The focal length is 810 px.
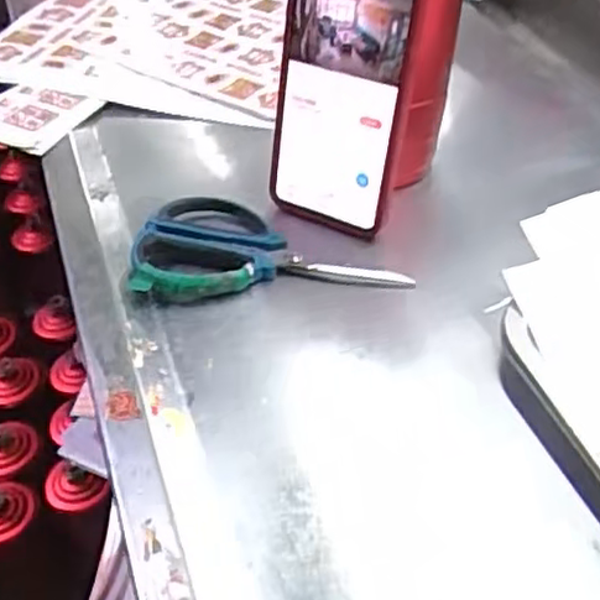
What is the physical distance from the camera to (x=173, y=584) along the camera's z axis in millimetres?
328

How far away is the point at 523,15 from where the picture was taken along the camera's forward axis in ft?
2.642

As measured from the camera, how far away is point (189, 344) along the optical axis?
1.452 ft

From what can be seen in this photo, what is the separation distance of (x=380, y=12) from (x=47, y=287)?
0.829m

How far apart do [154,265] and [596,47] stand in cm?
47.2

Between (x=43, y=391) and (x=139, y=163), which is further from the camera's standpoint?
(x=43, y=391)

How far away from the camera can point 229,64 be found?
71.2cm

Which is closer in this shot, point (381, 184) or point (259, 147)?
point (381, 184)

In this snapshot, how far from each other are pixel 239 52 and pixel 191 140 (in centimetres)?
12.7

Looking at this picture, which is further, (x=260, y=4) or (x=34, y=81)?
(x=260, y=4)

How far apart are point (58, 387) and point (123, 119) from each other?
47.1 cm

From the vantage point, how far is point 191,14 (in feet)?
2.557

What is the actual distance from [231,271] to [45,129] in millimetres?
221

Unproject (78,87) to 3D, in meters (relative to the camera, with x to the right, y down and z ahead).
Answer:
(-0.179, -0.172, 0.651)

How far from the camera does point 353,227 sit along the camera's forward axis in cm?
51.2

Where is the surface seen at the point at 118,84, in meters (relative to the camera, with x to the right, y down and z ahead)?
(-0.148, -0.175, 0.659)

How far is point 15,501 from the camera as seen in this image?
0.357m

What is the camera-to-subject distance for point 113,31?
74.0 cm

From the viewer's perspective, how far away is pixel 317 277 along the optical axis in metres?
0.486

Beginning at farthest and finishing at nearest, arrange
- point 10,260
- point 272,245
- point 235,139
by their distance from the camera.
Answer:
point 10,260
point 235,139
point 272,245

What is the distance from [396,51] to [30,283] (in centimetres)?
84.5

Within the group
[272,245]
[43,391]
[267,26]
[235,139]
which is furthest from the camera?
[43,391]

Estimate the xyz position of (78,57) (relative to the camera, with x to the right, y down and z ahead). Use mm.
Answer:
(-190, -208, 693)
